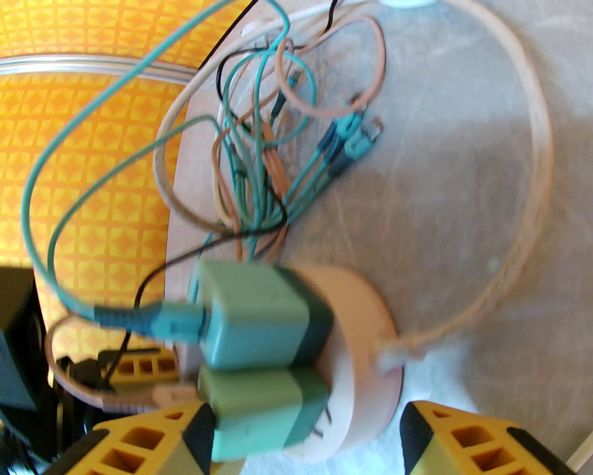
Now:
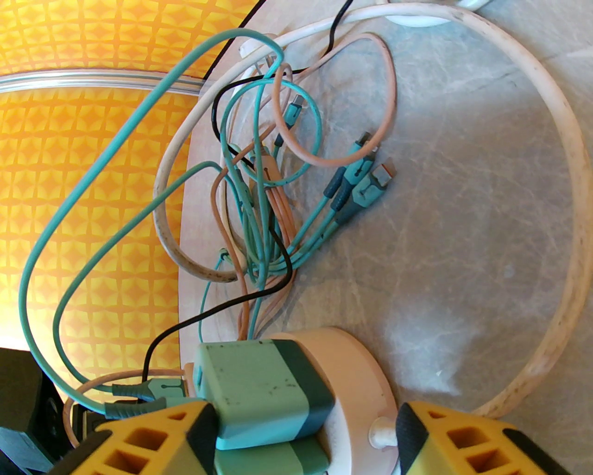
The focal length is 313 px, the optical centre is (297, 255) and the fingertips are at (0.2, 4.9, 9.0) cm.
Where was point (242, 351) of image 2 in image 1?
[242, 269]
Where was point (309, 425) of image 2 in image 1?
[308, 344]
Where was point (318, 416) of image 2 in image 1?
[317, 334]
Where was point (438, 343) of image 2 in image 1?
[429, 274]
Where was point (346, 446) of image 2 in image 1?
[347, 368]
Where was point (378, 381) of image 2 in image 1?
[375, 305]
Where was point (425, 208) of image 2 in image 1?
[412, 153]
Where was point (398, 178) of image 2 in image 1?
[386, 131]
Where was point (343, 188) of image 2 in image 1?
[335, 141]
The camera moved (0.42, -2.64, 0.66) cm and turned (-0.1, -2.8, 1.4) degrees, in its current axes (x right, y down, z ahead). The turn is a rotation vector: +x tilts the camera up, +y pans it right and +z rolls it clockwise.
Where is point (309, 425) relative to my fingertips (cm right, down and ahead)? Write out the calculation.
Same point in image 1: (308, 344)
Lens distortion: too large to triangulate
Depth ≈ 10.6 cm
Right of the camera ≈ 0.4 cm
Down from the camera ≈ 6.5 cm
From the fingertips = (right, down, depth) - fingertips = (0.4, 6.5, 10.6) - (0.2, 4.9, 9.0) = (0.2, 1.6, 1.6) cm
Between the fingers? no
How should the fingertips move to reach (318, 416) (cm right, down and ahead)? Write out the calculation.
Same point in image 1: (317, 334)
Lens distortion: too large to triangulate
Depth ≈ 10.5 cm
Right of the camera ≈ 0.8 cm
Down from the camera ≈ 6.0 cm
From the fingertips = (right, down, depth) - fingertips = (0.8, 6.0, 10.5) - (0.2, 4.9, 9.0) = (0.6, 1.1, 1.5) cm
Between the fingers? maybe
